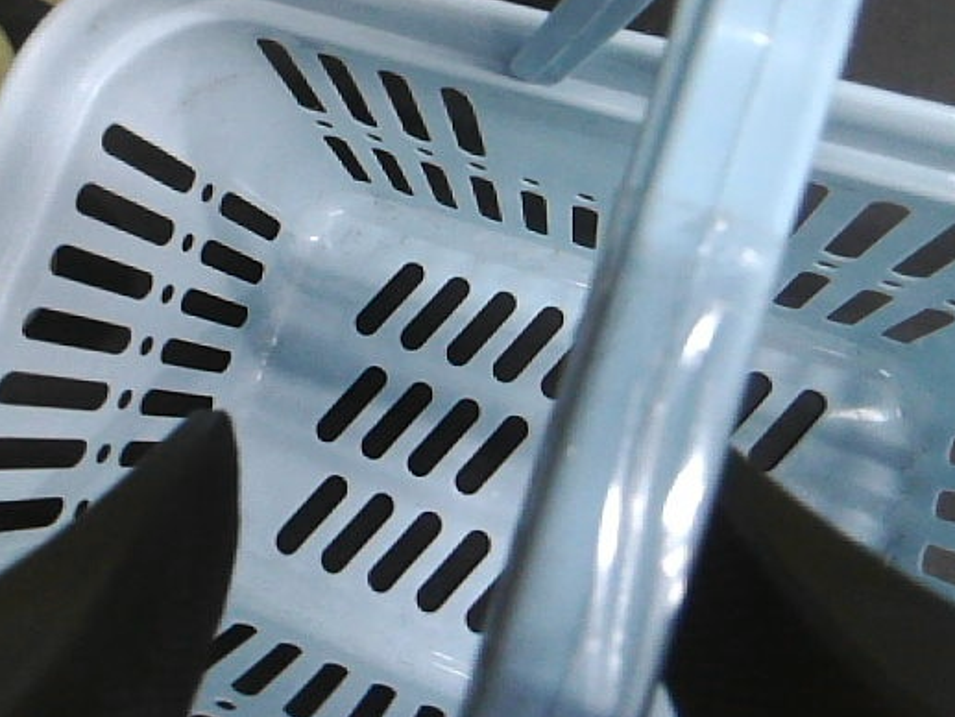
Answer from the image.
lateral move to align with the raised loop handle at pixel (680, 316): Right by 0.022m.
